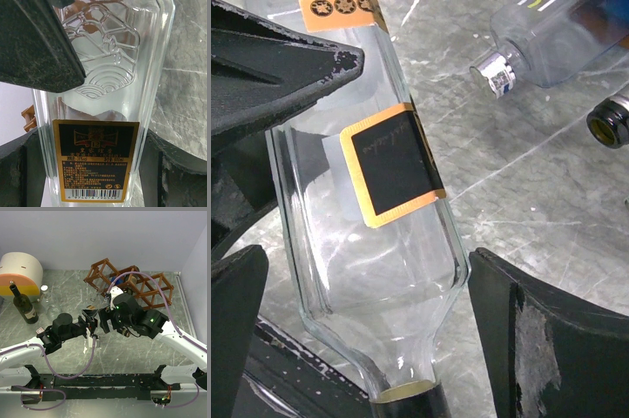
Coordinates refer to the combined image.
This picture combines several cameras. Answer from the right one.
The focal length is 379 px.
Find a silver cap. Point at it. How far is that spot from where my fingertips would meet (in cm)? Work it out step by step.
Where the fingertips would meet: at (366, 254), depth: about 14.9 cm
Silver cap: at (492, 74), depth: about 28.9 cm
Forward = object depth - fingertip depth = 28.9 - 14.9 = 14.0 cm
Right of the fingertips: about 9.2 cm
Down from the fingertips: about -12.0 cm
Total distance = sqrt(forward^2 + right^2 + down^2) = sqrt(14.0^2 + 9.2^2 + (-12.0)^2) = 20.6 cm
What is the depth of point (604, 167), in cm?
36.0
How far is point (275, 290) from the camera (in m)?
0.400
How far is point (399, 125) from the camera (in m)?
0.149
